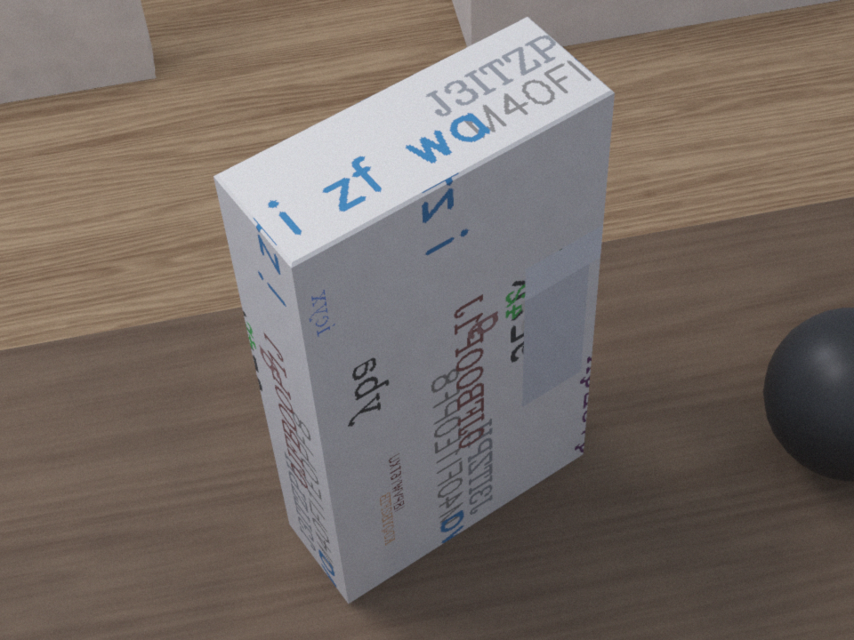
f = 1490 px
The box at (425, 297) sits 386 millimeters from the camera.
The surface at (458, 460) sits 457 millimeters from the camera.
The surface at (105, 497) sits 506 millimeters from the camera.
